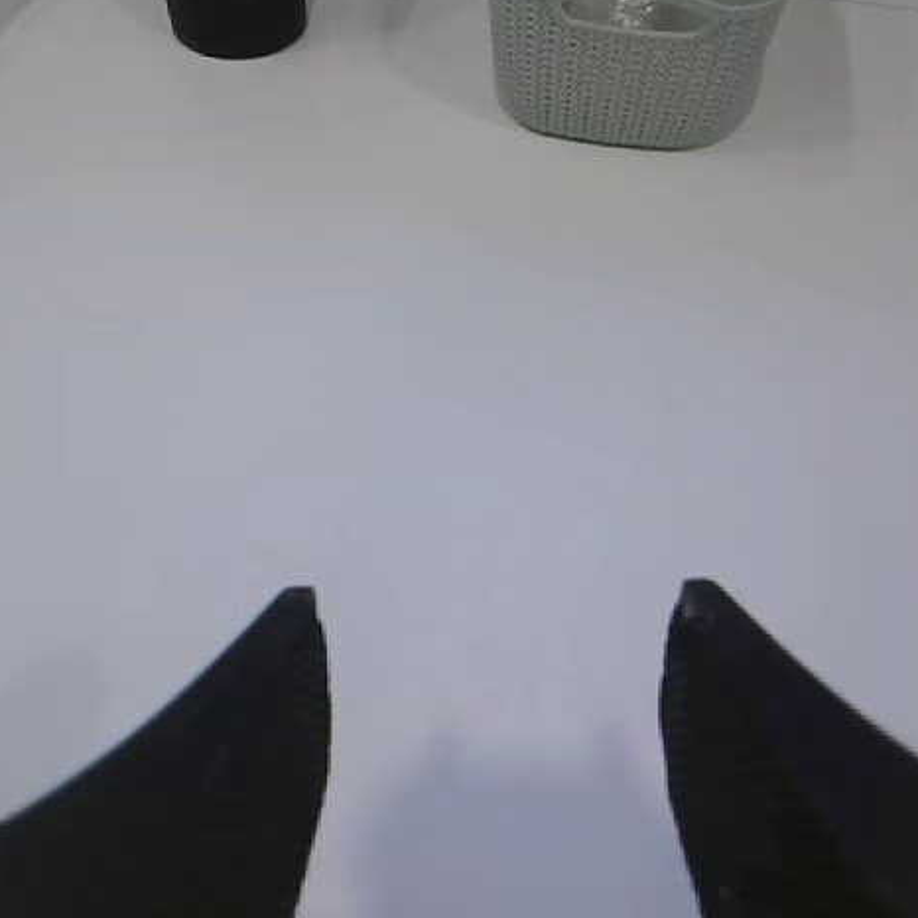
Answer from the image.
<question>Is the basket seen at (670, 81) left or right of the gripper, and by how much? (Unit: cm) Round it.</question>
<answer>I'd say 10 cm right.</answer>
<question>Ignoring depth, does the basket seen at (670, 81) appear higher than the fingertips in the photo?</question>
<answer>Yes.</answer>
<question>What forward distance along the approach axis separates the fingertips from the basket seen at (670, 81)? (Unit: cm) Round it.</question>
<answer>41 cm forward.</answer>
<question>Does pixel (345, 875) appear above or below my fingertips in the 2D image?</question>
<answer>Pixel (345, 875) appears below the fingertips in the 2D image.</answer>
